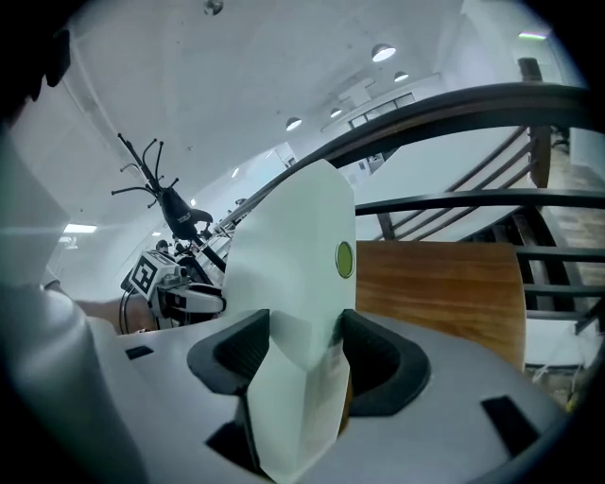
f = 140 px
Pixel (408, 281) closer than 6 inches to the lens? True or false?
False.
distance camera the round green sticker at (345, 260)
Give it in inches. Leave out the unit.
3.2
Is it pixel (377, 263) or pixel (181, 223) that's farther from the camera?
pixel (181, 223)
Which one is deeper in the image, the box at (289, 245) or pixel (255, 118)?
pixel (255, 118)
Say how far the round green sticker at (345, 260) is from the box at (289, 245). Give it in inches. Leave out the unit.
1.4
